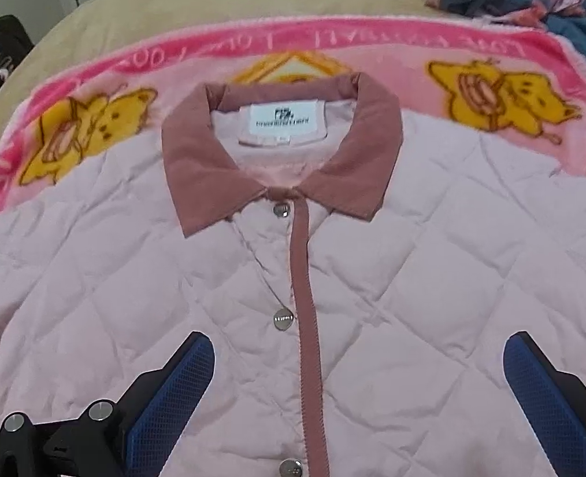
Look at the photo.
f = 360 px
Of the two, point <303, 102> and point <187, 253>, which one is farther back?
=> point <303, 102>
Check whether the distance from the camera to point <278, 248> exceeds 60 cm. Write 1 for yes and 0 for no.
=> 0
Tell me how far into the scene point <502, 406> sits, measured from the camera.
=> 17.7 cm
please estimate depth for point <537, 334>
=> 19.6 cm
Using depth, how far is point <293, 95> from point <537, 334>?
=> 33.4 cm
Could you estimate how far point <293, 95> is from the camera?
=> 37.5 cm
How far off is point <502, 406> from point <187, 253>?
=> 25.1 cm
